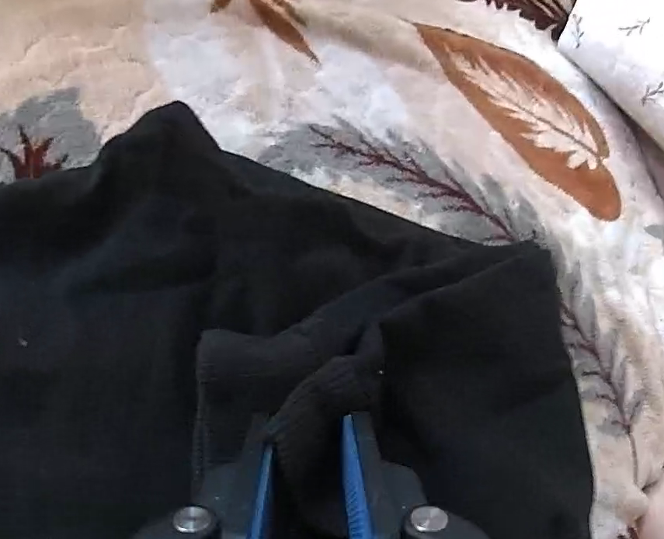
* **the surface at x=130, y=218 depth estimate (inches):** 5
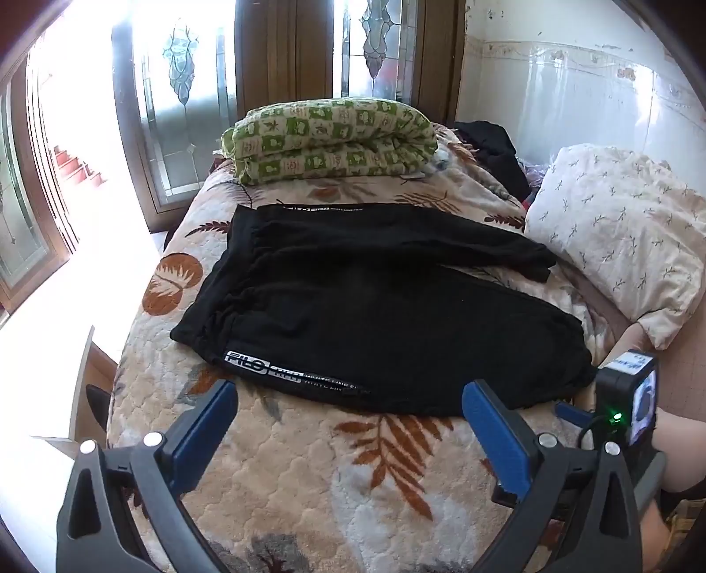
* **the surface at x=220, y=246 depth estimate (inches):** 15
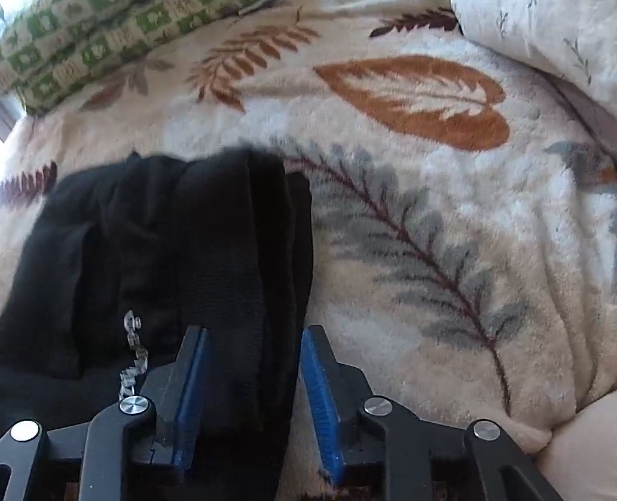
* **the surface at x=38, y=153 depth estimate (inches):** 14
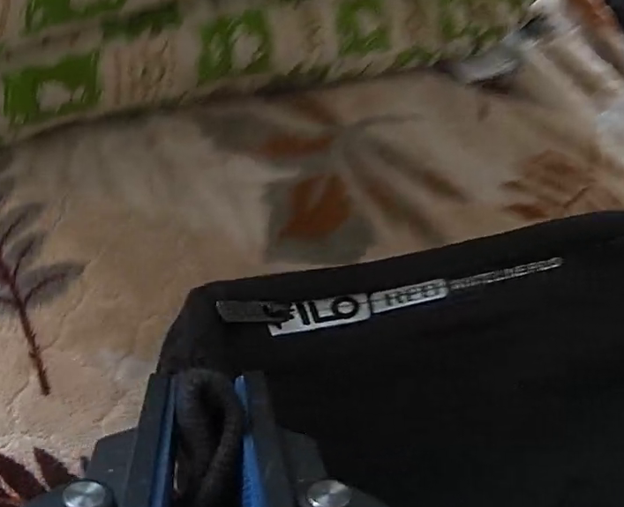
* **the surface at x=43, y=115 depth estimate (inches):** 9
